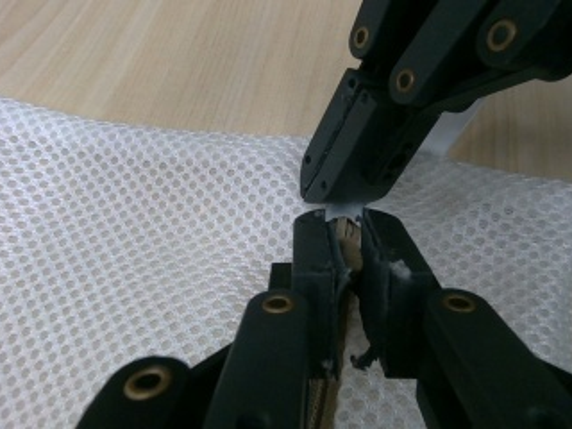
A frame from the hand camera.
Quick sanity check: the tan zipper strip at pixel x=345, y=231 more than 0.2 m out from the camera?
Answer: No
i need the depth for point x=370, y=63
In m, please. Tell me briefly.
Answer: About 0.098 m from the camera.
Find the distance between the tan zipper strip at pixel x=345, y=231 and point x=403, y=386. In m, please. Tell me briefly.
Answer: Close to 0.041 m.
